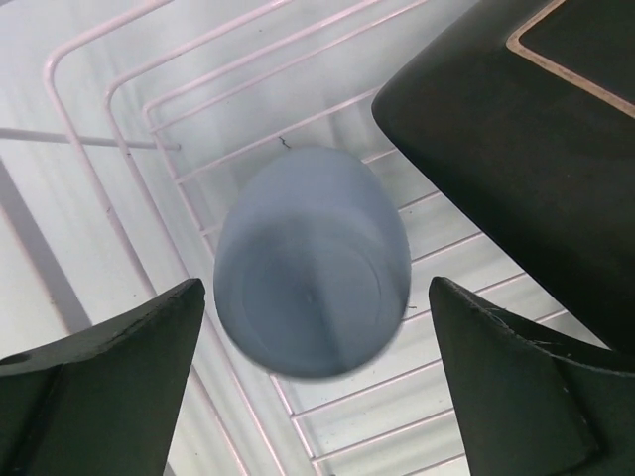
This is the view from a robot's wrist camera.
Input: Camera-to-pixel x=578, y=268 range (centimetres)?
Output: Measured from the camera, pixel x=578, y=268 is 11.6 centimeters away.
Input: Guess how far pixel x=68, y=314 is from the lens. (Unit: centimetres)
Output: Looking through the camera, pixel x=68, y=314 is about 12.0 centimeters away.
Input: Pick the farther one: pixel x=444, y=348 or pixel x=351, y=315.
Output: In terms of distance to the camera, between pixel x=444, y=348 and pixel x=351, y=315 the larger belongs to pixel x=444, y=348.
Input: Which has more distance from the camera: pixel x=411, y=126 or pixel x=336, y=190?
Output: Looking at pixel x=336, y=190 and pixel x=411, y=126, the one further back is pixel x=411, y=126.
